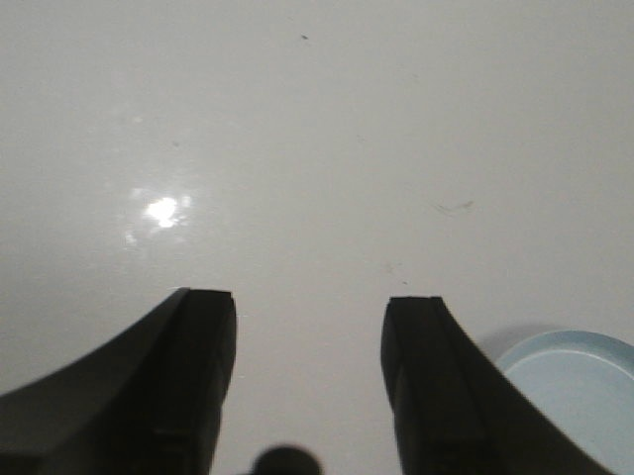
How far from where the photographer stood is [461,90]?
47.3 centimetres

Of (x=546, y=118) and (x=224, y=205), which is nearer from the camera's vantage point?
(x=224, y=205)

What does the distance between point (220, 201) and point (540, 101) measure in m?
0.319

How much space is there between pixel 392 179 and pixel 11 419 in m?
0.391

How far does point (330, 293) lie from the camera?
397 millimetres

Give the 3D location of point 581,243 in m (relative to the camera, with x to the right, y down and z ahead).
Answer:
(0.226, 0.024, 0.421)

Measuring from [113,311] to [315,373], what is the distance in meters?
0.166

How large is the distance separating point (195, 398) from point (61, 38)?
49.7 centimetres

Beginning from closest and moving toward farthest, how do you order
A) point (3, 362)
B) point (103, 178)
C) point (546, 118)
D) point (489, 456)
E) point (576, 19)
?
point (489, 456) < point (3, 362) < point (103, 178) < point (546, 118) < point (576, 19)

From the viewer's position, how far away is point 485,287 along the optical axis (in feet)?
1.325

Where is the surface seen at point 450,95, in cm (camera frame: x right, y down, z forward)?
(12.8, -11.6, 47.1)

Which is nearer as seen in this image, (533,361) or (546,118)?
(533,361)

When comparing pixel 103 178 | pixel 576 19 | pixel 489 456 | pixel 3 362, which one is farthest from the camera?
pixel 576 19

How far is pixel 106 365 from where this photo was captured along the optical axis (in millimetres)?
80

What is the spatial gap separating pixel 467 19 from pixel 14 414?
1.744ft

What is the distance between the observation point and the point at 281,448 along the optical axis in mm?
355

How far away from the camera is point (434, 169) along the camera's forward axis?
1.448 ft

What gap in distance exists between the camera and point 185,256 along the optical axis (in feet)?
1.323

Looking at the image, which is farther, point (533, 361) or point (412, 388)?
point (533, 361)

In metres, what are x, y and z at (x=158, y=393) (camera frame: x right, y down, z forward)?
(-0.027, 0.030, 0.084)

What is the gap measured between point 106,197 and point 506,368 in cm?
35.7

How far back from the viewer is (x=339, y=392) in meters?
0.370

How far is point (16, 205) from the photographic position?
413 mm
